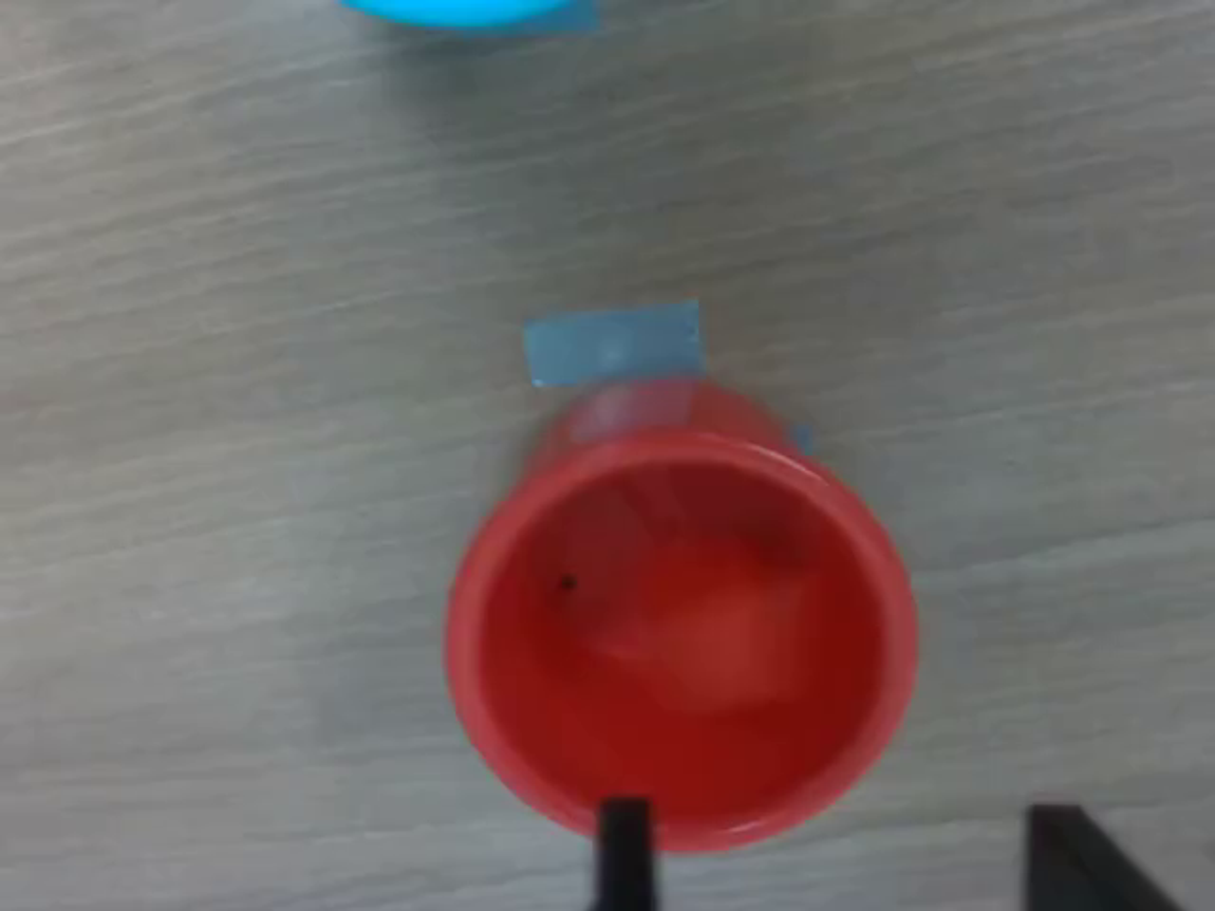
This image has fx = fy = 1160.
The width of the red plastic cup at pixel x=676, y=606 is 91 mm.
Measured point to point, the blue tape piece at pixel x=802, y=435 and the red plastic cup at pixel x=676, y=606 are 54 mm apart.
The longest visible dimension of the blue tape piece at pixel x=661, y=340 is 43 mm.
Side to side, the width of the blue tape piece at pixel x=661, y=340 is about 17 mm.
